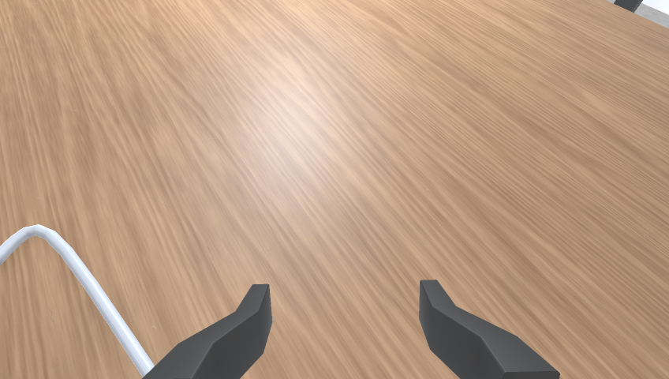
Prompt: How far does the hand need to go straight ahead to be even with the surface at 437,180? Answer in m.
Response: 0.128 m

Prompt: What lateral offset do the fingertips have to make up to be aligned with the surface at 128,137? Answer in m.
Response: 0.155 m left

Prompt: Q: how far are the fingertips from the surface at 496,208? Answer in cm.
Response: 15.8 cm

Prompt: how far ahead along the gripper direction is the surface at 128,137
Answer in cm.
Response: 12.4 cm

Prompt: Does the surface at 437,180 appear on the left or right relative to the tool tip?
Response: right

